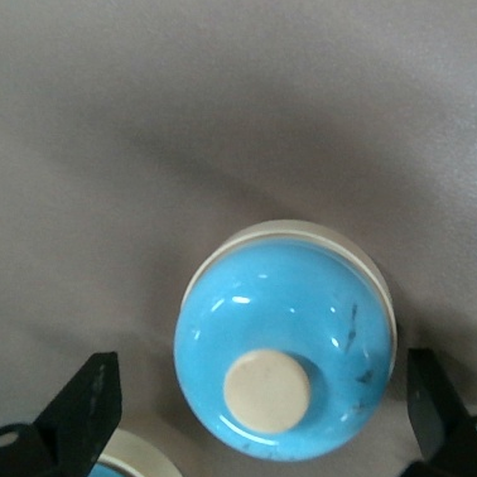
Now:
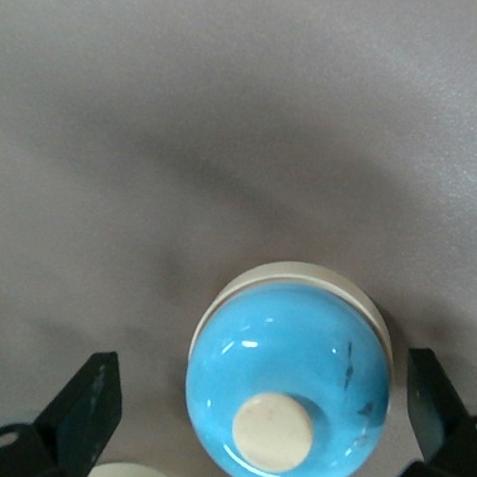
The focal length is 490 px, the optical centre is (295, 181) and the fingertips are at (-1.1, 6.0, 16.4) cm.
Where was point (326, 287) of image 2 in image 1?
[327, 245]
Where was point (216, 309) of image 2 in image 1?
[206, 269]
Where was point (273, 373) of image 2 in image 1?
[268, 330]
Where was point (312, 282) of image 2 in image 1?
[311, 238]
